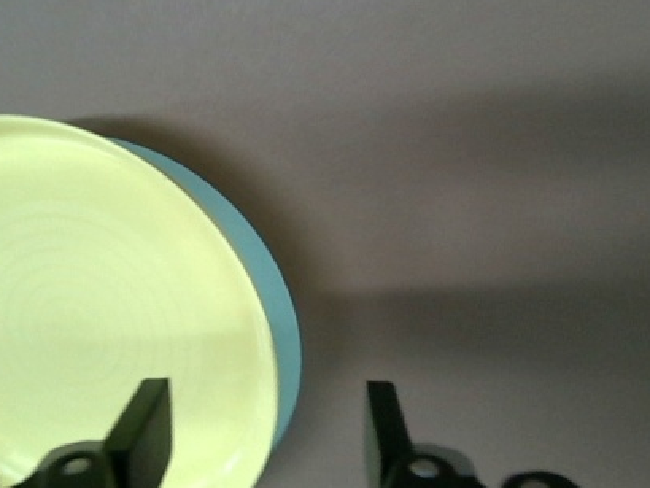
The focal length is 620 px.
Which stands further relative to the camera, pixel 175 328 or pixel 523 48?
pixel 175 328

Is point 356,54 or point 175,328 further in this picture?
point 175,328

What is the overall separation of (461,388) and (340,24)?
152mm

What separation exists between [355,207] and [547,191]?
71mm

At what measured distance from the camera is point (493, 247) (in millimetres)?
236

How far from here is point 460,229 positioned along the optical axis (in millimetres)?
236

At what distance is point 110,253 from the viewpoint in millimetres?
252

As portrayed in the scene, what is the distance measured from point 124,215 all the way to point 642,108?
0.643 feet

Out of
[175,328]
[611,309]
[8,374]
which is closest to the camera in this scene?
[611,309]

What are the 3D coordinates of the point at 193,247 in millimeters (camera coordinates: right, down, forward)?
(-52, 1, 242)

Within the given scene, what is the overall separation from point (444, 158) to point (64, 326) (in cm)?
17.6

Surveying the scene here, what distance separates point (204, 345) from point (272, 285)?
0.128 ft

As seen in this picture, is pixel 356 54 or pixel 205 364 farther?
pixel 205 364

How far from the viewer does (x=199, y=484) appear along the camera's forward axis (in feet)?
0.869

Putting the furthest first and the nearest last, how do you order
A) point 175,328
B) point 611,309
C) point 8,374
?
point 8,374
point 175,328
point 611,309

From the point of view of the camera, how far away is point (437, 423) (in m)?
0.265

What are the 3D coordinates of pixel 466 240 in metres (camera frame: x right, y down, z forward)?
(0.054, -0.002, 0.237)

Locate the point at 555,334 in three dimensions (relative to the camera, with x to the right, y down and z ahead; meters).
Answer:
(0.089, 0.035, 0.242)

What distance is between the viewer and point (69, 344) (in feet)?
0.886

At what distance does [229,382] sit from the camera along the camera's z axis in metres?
0.257

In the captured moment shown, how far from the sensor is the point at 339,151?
23.5 centimetres

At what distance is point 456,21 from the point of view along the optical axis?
21.2 cm

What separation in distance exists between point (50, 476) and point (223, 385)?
0.144 meters
